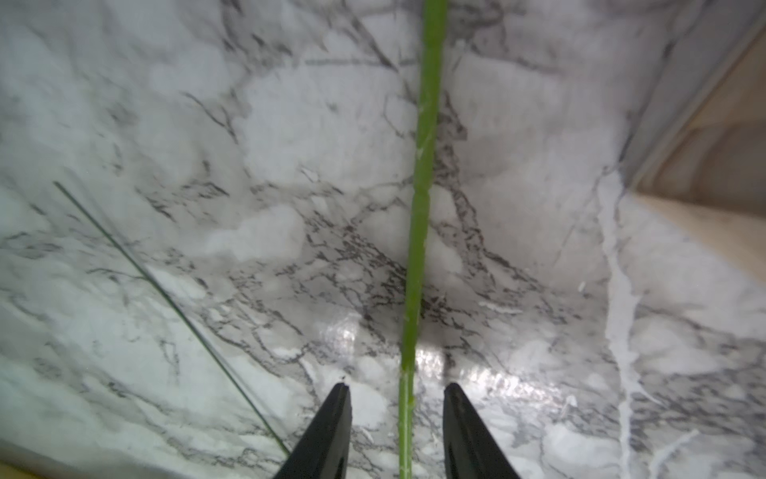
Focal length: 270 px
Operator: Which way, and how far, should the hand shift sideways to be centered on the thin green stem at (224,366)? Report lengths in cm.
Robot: left by 7.0 cm
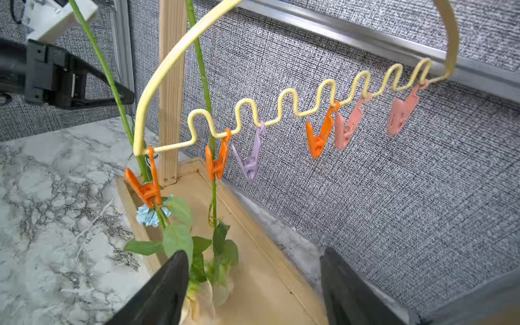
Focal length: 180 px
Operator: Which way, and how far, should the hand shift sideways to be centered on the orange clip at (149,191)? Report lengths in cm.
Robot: left by 12.0 cm
